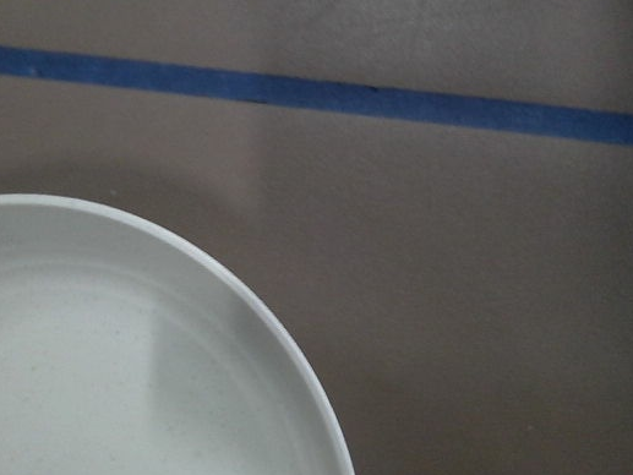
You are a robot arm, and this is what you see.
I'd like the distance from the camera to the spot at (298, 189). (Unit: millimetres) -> 189 millimeters.
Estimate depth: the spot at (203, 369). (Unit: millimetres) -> 179 millimeters.
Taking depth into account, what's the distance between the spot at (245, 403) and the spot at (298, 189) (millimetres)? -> 71 millimeters.
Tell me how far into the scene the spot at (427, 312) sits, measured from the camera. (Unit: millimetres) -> 184 millimeters.
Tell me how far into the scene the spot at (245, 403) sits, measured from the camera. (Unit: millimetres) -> 177 millimeters.
